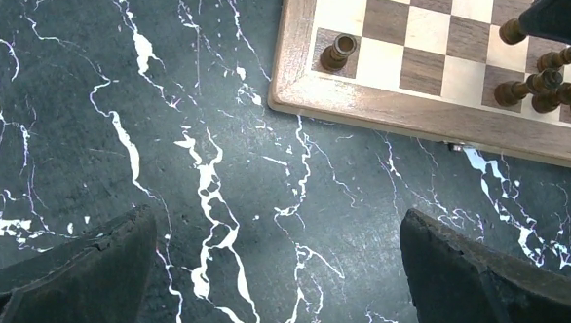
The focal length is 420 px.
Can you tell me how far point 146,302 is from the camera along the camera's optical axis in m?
0.276

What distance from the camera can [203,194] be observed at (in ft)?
0.940

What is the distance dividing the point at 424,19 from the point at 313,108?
0.332 feet

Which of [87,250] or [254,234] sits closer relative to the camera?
[87,250]

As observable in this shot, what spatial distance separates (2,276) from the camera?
0.084 metres

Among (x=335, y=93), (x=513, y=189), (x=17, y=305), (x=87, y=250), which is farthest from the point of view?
(x=513, y=189)

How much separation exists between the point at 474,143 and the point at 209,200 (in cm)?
18.9

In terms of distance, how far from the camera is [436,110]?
288 millimetres

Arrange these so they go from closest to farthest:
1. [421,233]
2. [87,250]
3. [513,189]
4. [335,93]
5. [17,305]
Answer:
[17,305], [87,250], [421,233], [335,93], [513,189]

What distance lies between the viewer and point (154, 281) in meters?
0.277

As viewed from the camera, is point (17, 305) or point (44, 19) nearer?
point (17, 305)

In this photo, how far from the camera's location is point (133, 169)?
0.924 ft

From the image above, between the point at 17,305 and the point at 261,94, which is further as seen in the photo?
the point at 261,94

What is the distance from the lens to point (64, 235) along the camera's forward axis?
272mm

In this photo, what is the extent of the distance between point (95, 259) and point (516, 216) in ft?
1.014

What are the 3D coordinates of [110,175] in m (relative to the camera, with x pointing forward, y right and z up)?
(0.279, -0.116, -0.009)

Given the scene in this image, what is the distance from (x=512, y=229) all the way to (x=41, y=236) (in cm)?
33.2

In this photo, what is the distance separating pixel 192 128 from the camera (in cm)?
28.9

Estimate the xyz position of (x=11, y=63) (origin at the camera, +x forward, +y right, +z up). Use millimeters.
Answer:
(276, -182, 65)

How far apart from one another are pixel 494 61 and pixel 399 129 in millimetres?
84

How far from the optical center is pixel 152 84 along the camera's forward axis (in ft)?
0.944

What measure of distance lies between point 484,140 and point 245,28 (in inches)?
7.29

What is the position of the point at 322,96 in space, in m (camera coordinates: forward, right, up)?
(0.278, 0.024, 0.042)
